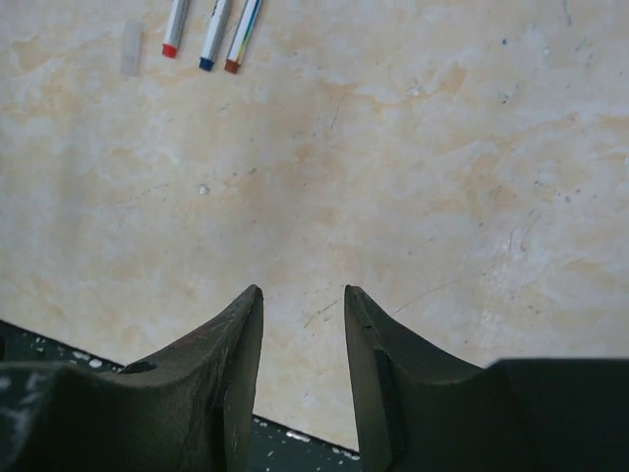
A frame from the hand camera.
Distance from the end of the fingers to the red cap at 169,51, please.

The red cap at 169,51 lies roughly 0.241 meters from the fingertips.

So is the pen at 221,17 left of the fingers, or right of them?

To grasp the pen at 221,17, the jaws have to slide left.

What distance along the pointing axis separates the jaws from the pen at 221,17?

In the pointing direction, the distance still to close between the jaws and the pen at 221,17 is 0.222 meters.

